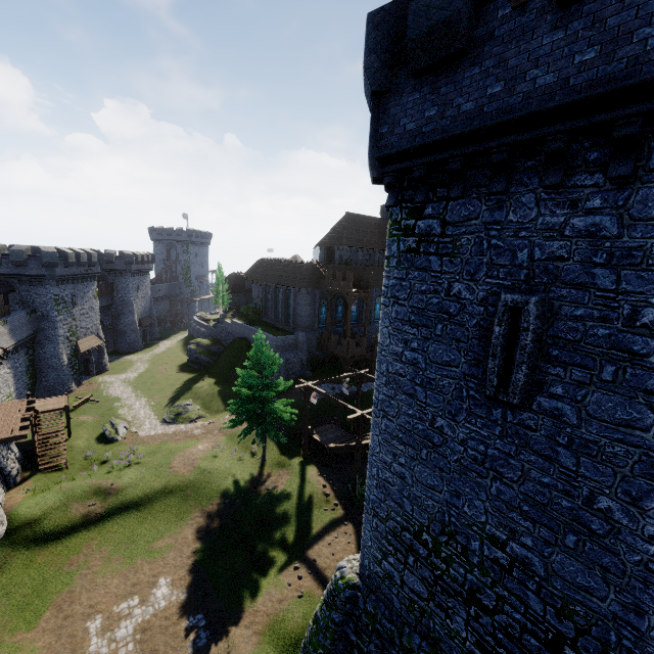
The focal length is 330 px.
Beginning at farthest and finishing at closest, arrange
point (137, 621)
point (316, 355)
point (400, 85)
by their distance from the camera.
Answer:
point (316, 355), point (137, 621), point (400, 85)

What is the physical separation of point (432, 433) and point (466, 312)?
11.5 feet

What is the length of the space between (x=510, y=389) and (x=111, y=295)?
64.6 m

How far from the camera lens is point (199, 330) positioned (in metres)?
61.8

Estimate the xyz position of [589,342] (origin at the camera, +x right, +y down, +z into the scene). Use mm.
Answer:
(4900, 296, 6113)

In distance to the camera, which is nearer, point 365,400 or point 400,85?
point 400,85

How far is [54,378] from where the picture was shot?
126 feet

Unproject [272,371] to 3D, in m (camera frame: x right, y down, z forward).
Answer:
(-4.14, 3.36, 24.73)

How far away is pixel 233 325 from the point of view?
165 ft

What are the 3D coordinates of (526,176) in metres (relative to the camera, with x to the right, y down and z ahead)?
(4.09, -3.09, 6.70)

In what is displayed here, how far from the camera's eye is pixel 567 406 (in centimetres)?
646

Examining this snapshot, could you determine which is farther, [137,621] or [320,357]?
[320,357]

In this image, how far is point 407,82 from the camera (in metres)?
8.16

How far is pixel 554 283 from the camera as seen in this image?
6.47 meters

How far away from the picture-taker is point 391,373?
32.7 ft

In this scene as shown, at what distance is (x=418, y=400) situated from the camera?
365 inches

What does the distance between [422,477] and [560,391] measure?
4579mm

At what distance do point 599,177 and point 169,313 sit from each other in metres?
79.6

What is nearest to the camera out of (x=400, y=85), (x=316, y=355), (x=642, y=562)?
(x=642, y=562)

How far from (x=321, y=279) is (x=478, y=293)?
35.5 m

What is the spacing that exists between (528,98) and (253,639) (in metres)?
21.3

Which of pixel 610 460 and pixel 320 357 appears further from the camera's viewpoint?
pixel 320 357

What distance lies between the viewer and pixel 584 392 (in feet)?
20.5
